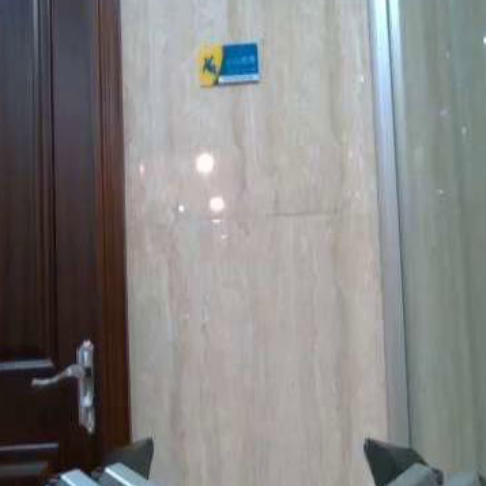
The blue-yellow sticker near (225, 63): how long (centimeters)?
12.1 centimeters
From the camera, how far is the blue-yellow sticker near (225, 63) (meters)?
0.896 meters
